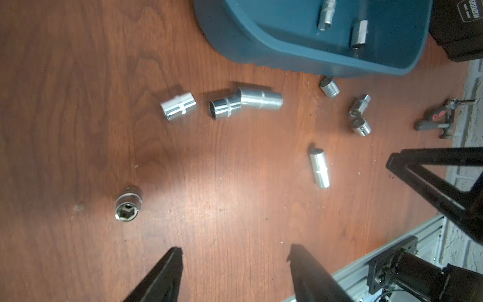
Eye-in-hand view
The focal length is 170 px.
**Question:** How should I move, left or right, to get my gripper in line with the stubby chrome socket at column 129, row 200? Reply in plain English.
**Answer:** Going by the photo, left.

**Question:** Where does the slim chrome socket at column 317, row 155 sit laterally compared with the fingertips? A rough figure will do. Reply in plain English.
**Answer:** Should be 100 mm right.

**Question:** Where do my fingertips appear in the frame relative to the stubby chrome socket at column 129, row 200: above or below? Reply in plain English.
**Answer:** The fingertips appear below the stubby chrome socket at column 129, row 200 in the frame.

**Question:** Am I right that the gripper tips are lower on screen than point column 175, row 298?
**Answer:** No.

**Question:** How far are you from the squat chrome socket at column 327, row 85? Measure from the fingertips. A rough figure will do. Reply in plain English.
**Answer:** The gap is 200 mm.

